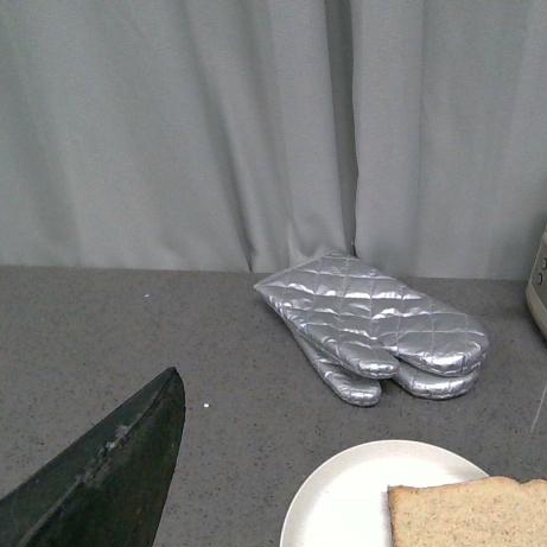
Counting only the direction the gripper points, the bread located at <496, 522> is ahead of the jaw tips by 0.14 meters.
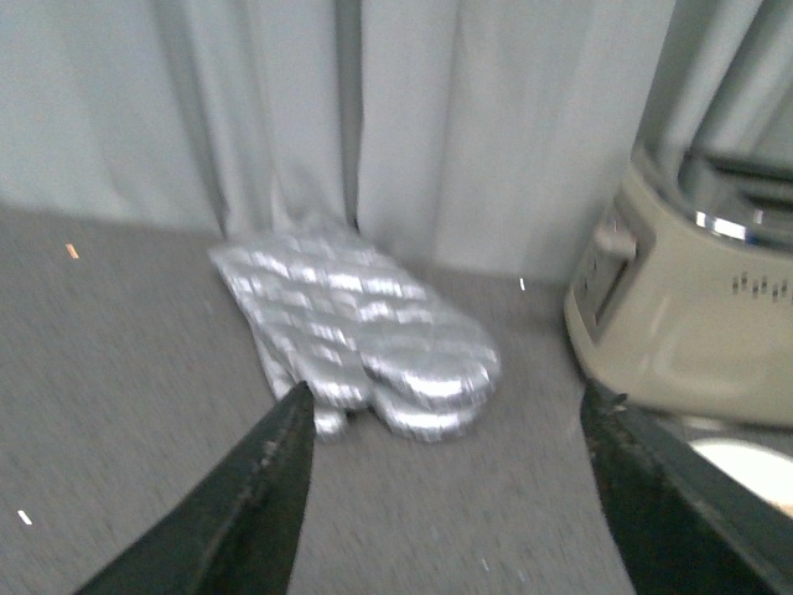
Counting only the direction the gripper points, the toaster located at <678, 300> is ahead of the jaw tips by 0.23 meters.
